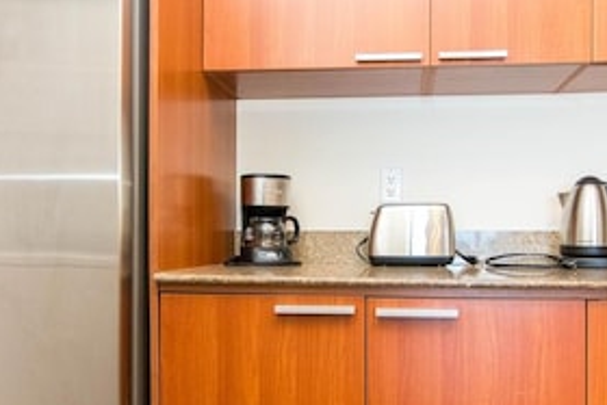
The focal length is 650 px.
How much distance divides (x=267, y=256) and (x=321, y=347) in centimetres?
44

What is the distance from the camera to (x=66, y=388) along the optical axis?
4.57 ft

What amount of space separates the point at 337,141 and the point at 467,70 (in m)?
0.48

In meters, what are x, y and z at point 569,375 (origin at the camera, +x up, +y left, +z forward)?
(-0.37, -0.56, 1.32)

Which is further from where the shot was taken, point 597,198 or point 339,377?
point 597,198

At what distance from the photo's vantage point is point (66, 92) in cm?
142

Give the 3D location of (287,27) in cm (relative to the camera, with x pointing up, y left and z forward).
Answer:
(47, 4, 176)

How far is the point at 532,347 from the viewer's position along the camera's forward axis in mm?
1334

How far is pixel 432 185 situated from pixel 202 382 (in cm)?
96

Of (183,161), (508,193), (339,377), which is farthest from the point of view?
(508,193)

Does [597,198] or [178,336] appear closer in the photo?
[178,336]

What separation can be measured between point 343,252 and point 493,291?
2.39 ft

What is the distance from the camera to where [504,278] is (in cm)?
139

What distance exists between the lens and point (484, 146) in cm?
198

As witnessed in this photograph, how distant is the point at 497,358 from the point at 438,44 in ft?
2.70

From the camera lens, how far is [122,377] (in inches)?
55.2

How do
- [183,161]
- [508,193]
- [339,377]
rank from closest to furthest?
[339,377]
[183,161]
[508,193]

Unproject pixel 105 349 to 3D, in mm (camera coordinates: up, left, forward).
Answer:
(-316, 419, 1387)

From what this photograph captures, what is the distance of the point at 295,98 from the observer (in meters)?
2.08

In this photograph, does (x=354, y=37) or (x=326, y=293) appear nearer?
(x=326, y=293)

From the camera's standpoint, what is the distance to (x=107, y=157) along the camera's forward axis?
1398 millimetres

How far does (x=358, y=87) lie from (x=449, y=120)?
31 cm

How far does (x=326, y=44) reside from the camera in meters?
1.74
